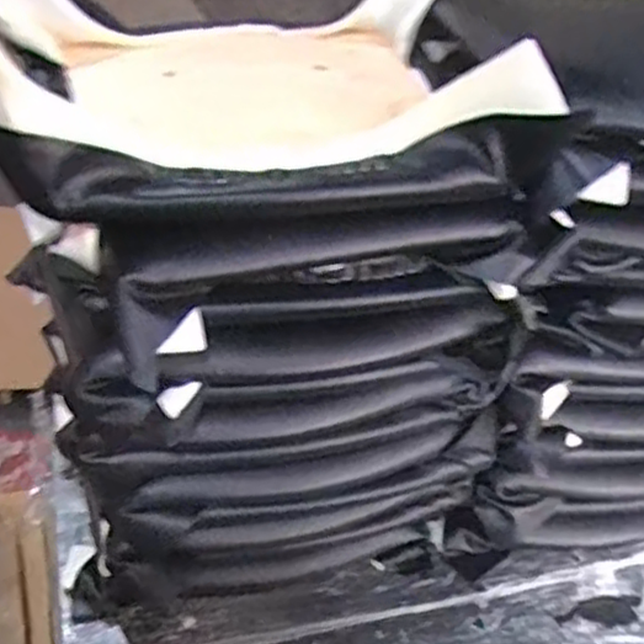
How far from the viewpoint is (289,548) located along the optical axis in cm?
107.0

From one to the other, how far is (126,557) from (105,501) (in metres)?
0.102

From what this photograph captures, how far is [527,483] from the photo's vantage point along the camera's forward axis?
3.660 ft

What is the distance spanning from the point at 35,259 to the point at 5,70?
0.477m

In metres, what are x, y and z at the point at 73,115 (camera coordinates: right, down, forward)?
(-0.223, -0.185, 0.728)

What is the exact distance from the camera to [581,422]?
1055 mm

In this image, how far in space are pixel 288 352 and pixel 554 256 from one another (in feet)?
0.941

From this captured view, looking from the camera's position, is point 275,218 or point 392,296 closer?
point 275,218

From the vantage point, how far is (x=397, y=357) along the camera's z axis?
0.879 metres

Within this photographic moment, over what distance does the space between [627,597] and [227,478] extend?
0.598 m

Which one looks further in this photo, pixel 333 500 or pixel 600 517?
pixel 600 517

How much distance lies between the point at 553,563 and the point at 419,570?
0.667 feet

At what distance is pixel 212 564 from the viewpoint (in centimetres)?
103.4

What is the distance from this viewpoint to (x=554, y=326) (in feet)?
3.184

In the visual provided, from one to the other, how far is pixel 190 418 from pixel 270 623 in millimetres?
382

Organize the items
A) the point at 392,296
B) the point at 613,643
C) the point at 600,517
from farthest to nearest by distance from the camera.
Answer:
1. the point at 600,517
2. the point at 613,643
3. the point at 392,296

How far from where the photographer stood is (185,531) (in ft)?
3.197

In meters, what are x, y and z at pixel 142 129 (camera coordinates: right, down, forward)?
(-0.179, -0.191, 0.811)

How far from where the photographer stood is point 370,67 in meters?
1.003

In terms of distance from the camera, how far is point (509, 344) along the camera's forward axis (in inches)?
34.87

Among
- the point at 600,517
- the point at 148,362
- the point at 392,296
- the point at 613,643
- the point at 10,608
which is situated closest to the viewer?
the point at 148,362

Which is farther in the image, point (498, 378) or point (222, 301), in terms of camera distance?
point (498, 378)

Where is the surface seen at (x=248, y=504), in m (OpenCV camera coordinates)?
(-0.089, 0.219, 0.980)
